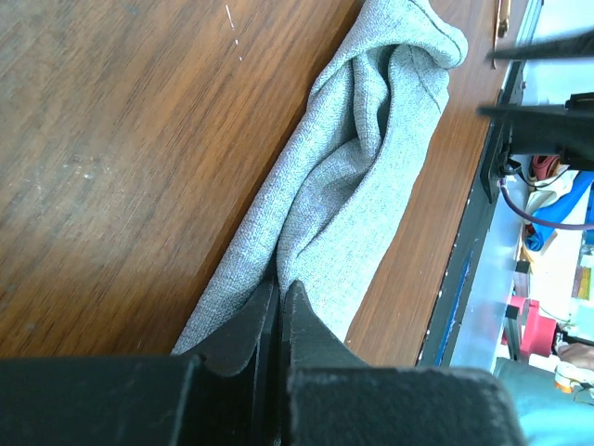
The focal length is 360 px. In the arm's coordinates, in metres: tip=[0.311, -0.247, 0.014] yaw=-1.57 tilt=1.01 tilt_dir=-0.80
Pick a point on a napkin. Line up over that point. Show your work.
Napkin: at (357, 195)
Where the gripper would land: (268, 280)
Error right in the image: about 0.029 m
Error up in the image: about 0.036 m
Image right, in the arm's axes = (cos(yaw), sin(yaw)) = (cos(-1.57), sin(-1.57)) = (0.001, -1.000)
Image up, in the arm's axes = (-sin(yaw), cos(yaw)) = (1.000, 0.001)
Move = error right * image right + error up * image up = 0.029 * (0.001, -1.000) + 0.036 * (1.000, 0.001) = (0.036, -0.029) m
Target = tip + move = (0.311, -0.247) + (0.036, -0.029) = (0.347, -0.276) m
Distance to move = sqrt(0.036^2 + (-0.029)^2) = 0.046 m
Already lined up (within 0.02 m)? 0.046 >= 0.02, so no
